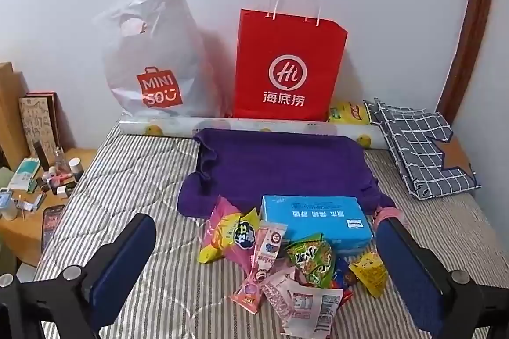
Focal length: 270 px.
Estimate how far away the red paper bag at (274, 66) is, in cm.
60.7
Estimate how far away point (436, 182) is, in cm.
52.4
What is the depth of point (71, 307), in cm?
4.8
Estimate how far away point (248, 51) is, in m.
0.554
